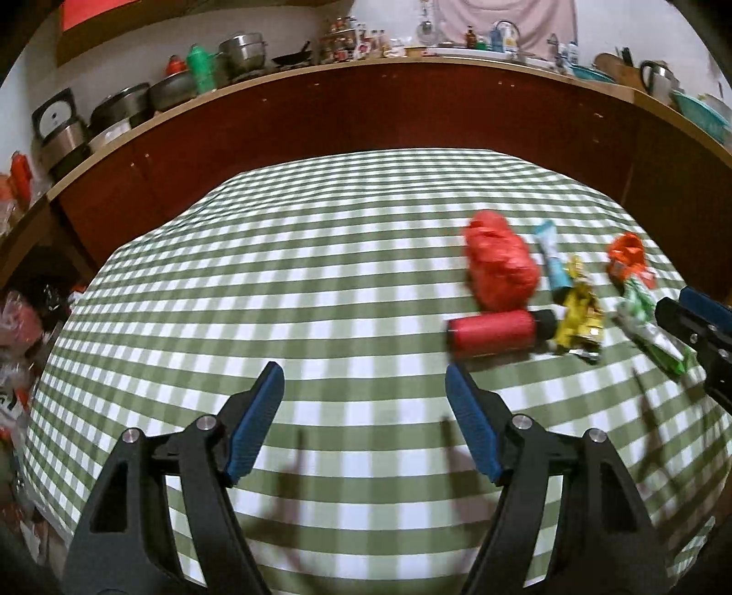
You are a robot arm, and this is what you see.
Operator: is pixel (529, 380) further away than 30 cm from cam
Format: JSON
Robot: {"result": false}
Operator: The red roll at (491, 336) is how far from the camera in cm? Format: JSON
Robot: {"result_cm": 14.5}
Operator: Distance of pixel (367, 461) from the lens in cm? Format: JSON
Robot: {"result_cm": 12.7}
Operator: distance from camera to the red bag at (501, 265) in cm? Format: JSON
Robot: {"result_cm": 15.8}
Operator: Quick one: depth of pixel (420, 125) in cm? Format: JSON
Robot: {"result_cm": 155.4}
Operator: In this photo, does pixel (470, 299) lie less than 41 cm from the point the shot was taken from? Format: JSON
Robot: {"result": true}
